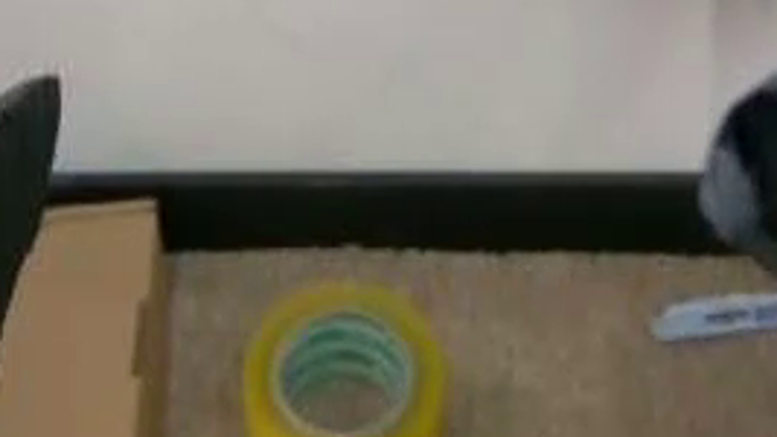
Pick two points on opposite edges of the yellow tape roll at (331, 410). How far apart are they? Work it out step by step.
Actual size ≈ 11.5 cm
Edge pixels: (245, 410), (440, 410)
Size in pixels = 440 - 245 = 195 px
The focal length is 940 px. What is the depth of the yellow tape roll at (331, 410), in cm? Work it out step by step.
Depth = focal length * actual size / size in pixels = 940 * 11.5 / 195 = 55.4 cm
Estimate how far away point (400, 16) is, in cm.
62.8
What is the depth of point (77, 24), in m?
0.635
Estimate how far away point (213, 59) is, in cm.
64.5
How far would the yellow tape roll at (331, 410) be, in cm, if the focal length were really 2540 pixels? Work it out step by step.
Depth = focal length * actual size / size in pixels = 2540 * 11.5 / 195 = 149.8 cm
